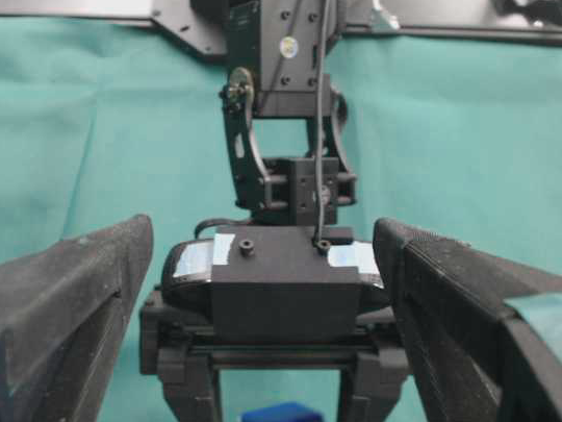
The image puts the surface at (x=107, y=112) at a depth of 23.2 inches.
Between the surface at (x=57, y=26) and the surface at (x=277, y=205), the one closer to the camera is the surface at (x=277, y=205).
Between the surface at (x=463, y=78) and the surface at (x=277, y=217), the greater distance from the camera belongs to the surface at (x=463, y=78).
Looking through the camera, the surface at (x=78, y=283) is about 4.4 inches away.
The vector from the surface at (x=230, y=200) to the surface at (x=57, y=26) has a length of 10.6 inches.
